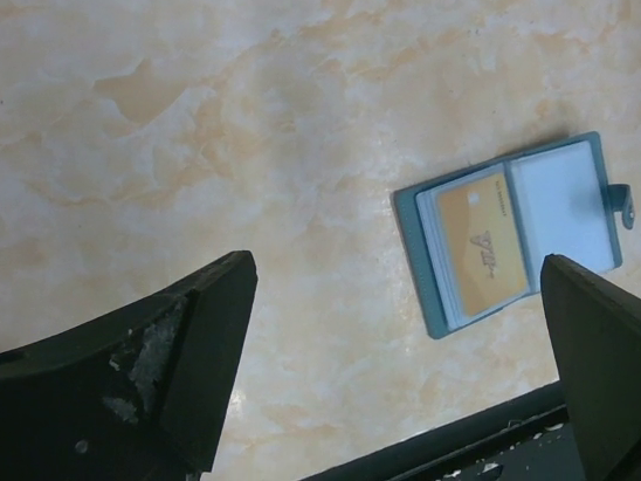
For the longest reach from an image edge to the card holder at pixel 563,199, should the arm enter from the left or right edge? Left
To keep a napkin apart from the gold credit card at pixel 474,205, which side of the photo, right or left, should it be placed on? Left
